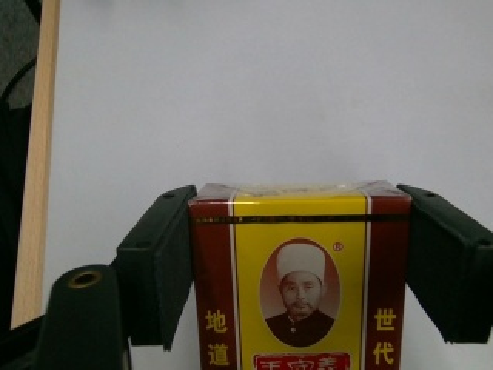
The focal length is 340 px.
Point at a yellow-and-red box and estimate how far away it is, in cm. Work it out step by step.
Location: (301, 245)
Edges: (194, 275), (404, 275)
Size in the image = 404 - 194 = 210 px
Physical size: about 5.1 cm
Depth = focal length * physical size / size in the image = 340 * 5.1 / 210 = 8.3 cm
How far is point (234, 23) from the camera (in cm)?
23.1
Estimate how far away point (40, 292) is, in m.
0.15
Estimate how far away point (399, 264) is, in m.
0.08
